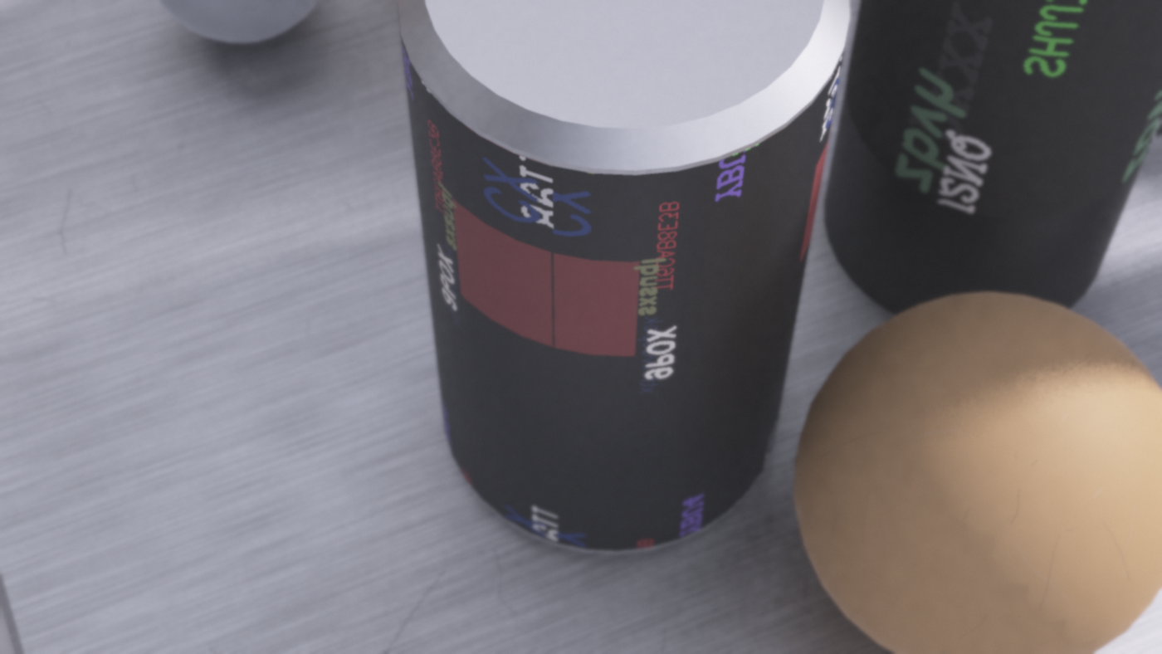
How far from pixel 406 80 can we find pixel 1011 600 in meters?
0.124

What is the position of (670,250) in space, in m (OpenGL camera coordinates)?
(0.013, 0.011, -0.268)

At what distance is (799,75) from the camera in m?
0.258

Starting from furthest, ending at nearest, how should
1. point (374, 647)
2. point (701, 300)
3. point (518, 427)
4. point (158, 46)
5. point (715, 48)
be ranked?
point (158, 46) → point (374, 647) → point (518, 427) → point (701, 300) → point (715, 48)

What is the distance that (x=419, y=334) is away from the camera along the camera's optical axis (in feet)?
1.242

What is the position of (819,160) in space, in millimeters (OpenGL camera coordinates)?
(36, 25, -281)

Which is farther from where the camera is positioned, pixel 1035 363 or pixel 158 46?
pixel 158 46

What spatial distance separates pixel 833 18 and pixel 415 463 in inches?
5.44

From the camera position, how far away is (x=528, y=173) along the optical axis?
0.843 ft

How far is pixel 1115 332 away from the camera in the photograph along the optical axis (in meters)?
0.380

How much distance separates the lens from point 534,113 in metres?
0.252

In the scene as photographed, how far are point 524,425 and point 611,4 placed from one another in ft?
0.270

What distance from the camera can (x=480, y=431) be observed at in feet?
1.079

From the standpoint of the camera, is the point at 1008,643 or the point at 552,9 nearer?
the point at 552,9

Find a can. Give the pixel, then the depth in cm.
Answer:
(617, 246), 26.6 cm

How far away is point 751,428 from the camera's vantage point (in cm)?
33.0

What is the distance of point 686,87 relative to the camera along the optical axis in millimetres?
255

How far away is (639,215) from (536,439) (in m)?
0.069
